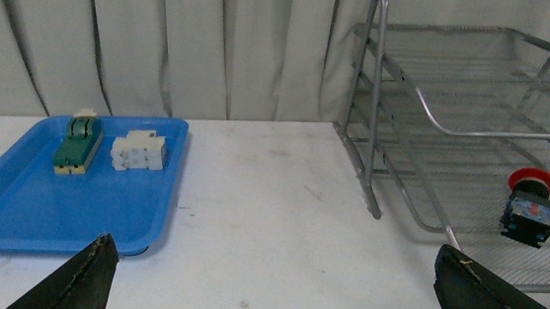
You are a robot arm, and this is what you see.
You're trying to reach the button seen at x=527, y=208. Move left or right? Right.
So how far away from us is the button seen at x=527, y=208 in this picture? 13.6 inches.
